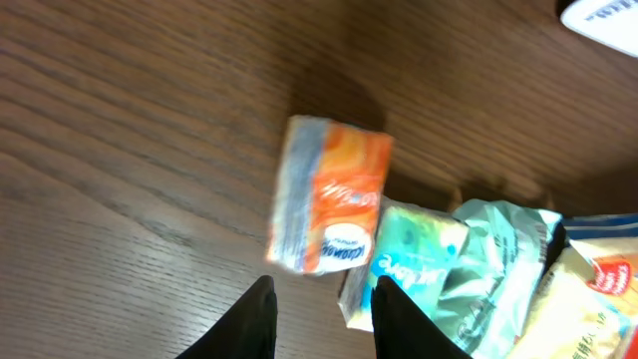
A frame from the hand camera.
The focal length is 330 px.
The lateral shift required before the jaws line up with the orange packet @ (335, 161) is 0.007 m right.
Of the two candidates, the teal pack @ (422, 235) and the green-and-white plastic packet @ (479, 314), the one nearest the TCP is the teal pack.
Measured from the camera, the orange packet @ (335, 161) is 0.155 m away.
